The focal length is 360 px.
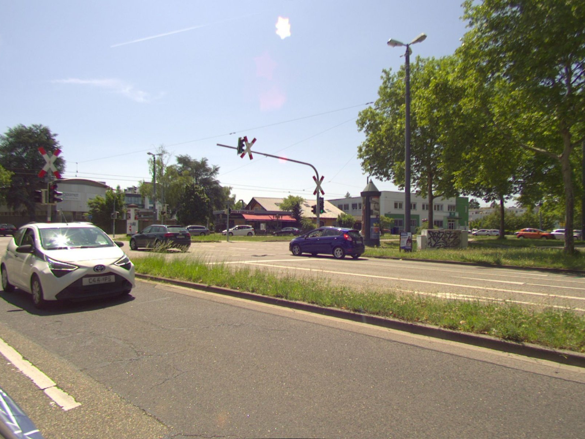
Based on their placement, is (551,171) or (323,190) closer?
(323,190)

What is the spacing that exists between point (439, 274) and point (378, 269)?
1.82 meters

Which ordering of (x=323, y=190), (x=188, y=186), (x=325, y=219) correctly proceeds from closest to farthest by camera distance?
(x=323, y=190) → (x=188, y=186) → (x=325, y=219)

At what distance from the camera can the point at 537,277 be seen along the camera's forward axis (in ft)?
33.6

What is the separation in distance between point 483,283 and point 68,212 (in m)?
73.7

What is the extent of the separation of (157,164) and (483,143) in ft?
159

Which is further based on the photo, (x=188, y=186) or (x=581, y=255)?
(x=188, y=186)

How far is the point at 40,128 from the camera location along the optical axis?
62.1m

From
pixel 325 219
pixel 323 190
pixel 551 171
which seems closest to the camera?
pixel 323 190

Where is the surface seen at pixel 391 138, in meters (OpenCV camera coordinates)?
(8.81, -6.97, 32.32)

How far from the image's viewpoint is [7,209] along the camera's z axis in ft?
234

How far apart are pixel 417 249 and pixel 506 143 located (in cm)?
720

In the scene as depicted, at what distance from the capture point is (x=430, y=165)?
33.5 metres

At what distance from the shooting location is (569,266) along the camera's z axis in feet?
43.4

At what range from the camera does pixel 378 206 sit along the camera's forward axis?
3010 centimetres

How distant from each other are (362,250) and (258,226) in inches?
1979

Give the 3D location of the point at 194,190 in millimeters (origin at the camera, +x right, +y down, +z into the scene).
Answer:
(-15460, -4442, 57493)

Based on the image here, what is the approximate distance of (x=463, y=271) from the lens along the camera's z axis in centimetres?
1141

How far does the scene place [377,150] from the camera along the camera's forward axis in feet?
106

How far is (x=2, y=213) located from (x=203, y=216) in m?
48.2

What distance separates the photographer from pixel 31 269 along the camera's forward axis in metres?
6.75

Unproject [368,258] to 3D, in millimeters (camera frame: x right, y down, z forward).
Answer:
(3327, 1667, 15992)

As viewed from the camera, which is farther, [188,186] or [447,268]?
[188,186]
